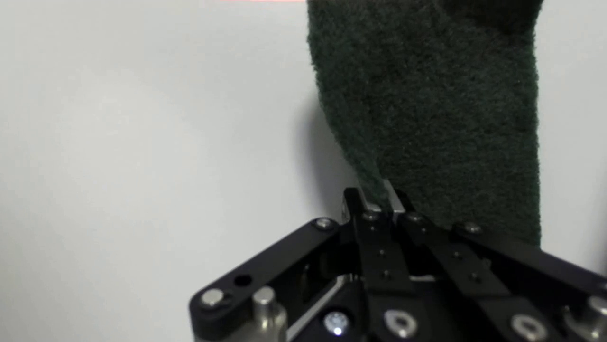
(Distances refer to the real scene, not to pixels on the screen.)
Q: distance between the spot at x=405, y=91 and the spot at x=534, y=179? -> 7.6 centimeters
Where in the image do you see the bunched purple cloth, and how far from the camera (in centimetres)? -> not found
Estimate the camera's range to the spot at x=592, y=320. -> 8.2 centimeters
Point to the cloth. -> x=451, y=109
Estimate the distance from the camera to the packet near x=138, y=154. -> not found
